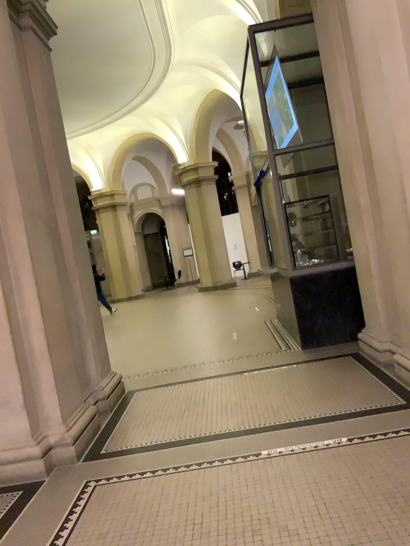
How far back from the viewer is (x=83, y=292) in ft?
15.6

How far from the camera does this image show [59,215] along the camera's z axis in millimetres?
4523

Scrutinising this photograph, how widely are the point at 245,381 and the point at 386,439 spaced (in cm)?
193

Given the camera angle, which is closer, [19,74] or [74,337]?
[19,74]

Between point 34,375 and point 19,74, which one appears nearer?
point 34,375

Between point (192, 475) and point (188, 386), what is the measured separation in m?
1.97

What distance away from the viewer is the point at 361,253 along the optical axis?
4.76m

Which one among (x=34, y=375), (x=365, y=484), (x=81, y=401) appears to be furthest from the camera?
(x=81, y=401)

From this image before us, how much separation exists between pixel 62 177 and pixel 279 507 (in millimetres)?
3792

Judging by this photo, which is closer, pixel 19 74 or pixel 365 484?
pixel 365 484

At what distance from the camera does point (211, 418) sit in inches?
154

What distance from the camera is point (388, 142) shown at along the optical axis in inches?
138

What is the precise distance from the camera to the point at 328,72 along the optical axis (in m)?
4.61

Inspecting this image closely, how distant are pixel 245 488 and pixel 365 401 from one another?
1.46m

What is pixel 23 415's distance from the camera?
351 centimetres

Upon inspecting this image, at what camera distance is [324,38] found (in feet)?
14.6

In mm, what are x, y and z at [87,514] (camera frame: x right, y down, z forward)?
(-693, 1473, 2711)

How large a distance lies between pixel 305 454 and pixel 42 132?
3719 millimetres

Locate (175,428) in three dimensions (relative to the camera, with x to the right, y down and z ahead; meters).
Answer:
(-0.24, 1.36, 3.81)

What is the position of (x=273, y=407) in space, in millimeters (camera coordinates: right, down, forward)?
(594, 1204, 3902)

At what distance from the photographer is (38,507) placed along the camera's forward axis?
114 inches

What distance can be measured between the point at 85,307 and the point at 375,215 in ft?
10.0

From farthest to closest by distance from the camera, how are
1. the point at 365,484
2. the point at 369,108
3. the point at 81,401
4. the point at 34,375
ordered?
the point at 81,401, the point at 369,108, the point at 34,375, the point at 365,484
